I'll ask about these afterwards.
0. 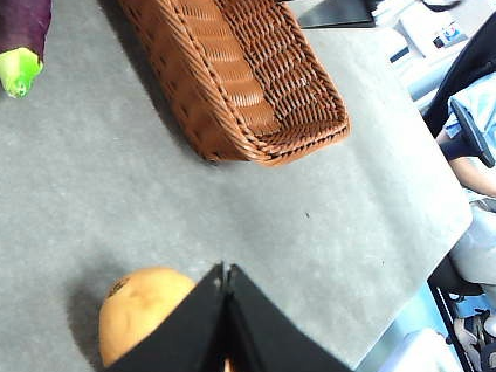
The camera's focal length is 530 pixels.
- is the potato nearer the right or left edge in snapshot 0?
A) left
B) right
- A) left
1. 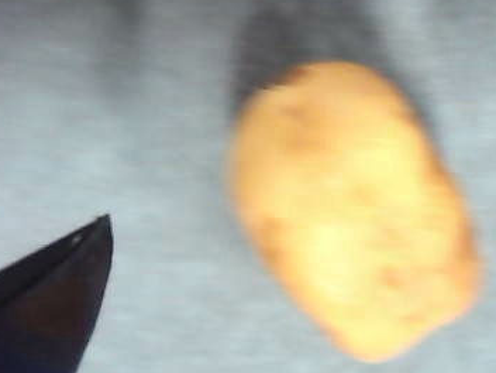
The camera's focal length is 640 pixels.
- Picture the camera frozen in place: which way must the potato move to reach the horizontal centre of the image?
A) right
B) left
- B) left
